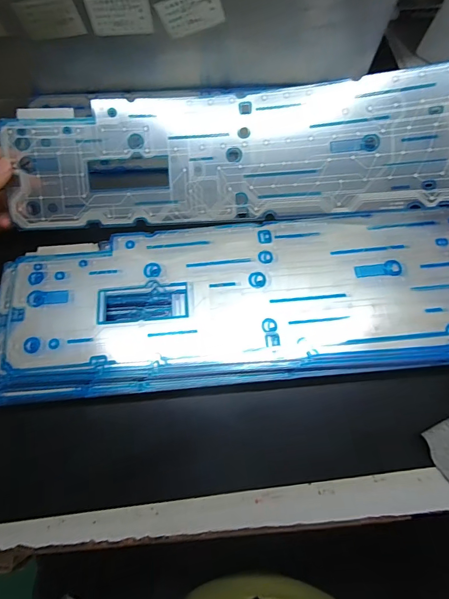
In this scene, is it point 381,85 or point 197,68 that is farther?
point 197,68

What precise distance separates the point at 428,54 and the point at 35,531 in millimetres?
626

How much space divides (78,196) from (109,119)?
0.074m

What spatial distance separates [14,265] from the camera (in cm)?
31.2

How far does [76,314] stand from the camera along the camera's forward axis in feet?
0.987

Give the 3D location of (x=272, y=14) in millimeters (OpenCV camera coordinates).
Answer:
(48, -286, 343)

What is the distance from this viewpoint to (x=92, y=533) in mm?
295

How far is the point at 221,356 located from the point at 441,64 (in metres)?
0.279

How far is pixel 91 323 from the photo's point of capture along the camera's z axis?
0.983ft

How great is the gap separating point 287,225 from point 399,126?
0.117 meters

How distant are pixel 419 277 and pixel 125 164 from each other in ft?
0.997

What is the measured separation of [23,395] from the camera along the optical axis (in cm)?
29.9

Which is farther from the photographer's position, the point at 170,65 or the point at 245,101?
the point at 170,65

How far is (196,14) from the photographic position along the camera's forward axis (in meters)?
0.331

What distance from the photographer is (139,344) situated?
0.961 feet

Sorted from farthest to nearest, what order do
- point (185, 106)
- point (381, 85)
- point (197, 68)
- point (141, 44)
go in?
point (197, 68) > point (141, 44) > point (185, 106) > point (381, 85)

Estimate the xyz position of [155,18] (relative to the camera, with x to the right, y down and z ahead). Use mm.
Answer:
(-68, -277, 335)

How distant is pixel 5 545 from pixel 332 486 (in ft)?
0.812

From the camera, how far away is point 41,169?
31.4 centimetres

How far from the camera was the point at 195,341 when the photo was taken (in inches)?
11.63

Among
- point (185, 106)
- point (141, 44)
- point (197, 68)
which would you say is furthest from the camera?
point (197, 68)

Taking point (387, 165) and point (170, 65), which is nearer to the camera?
point (387, 165)

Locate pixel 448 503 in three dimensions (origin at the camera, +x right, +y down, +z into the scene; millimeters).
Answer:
(165, 147, 300)
